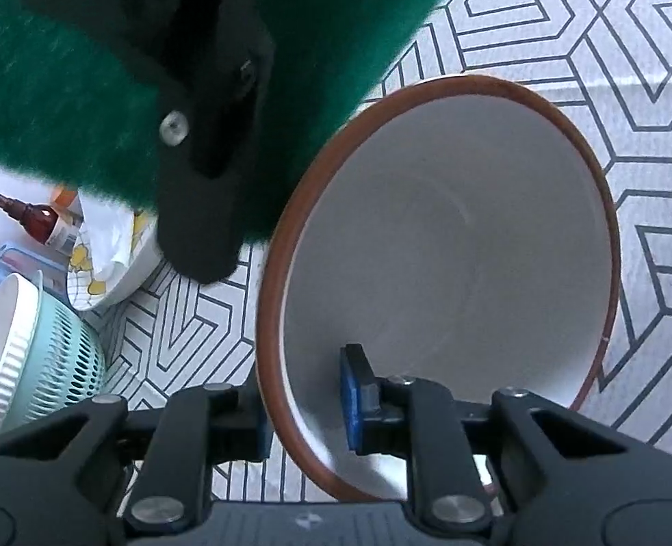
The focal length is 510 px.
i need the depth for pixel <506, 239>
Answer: The depth is 14.2cm.
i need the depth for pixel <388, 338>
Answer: The depth is 14.4cm.
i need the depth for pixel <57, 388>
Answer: The depth is 33.0cm.
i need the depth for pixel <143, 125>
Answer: The depth is 8.7cm.
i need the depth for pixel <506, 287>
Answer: The depth is 14.7cm.
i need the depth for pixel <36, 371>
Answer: The depth is 31.5cm.
